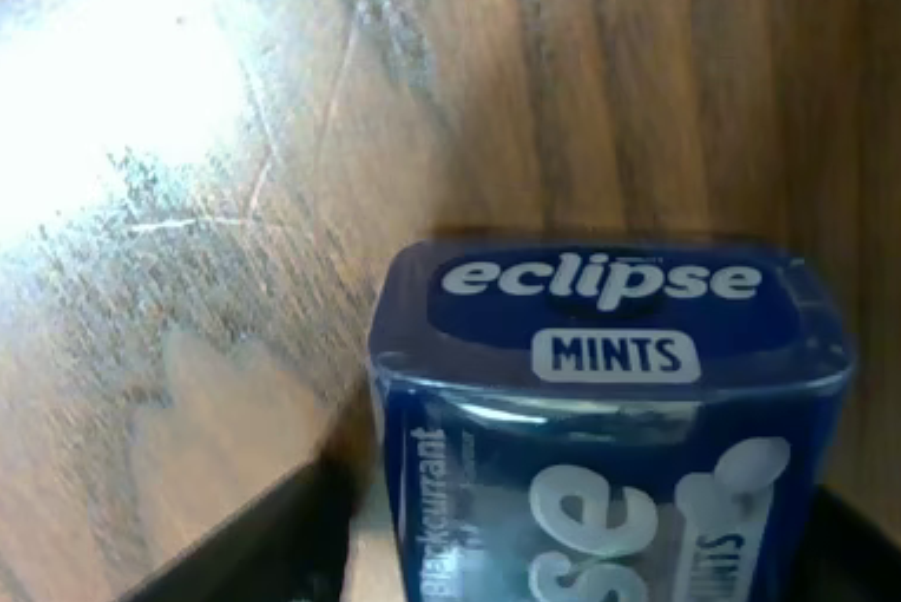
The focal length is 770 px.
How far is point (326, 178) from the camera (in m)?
0.075
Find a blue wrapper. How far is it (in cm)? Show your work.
Pixel: (612, 378)
Edges: (383, 447), (824, 447)
Apparent size = 824 - 383 = 441 px
Physical size ≈ 3.7 cm
Depth = focal length × physical size / apparent size = 770 × 3.7 / 441 = 6.5 cm
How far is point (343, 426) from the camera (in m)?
0.091
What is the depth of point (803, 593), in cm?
7.4
